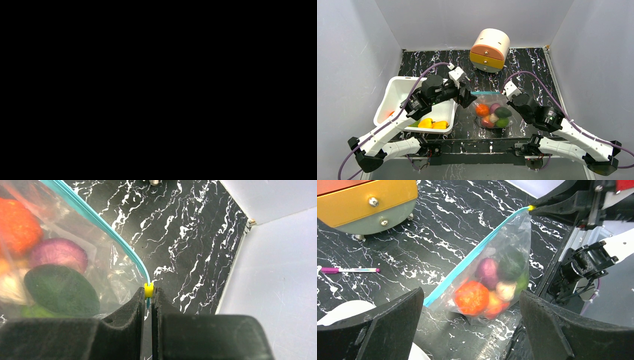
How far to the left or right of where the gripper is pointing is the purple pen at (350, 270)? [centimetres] 32.5 cm left
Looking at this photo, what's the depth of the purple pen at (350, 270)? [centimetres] 42.5 cm
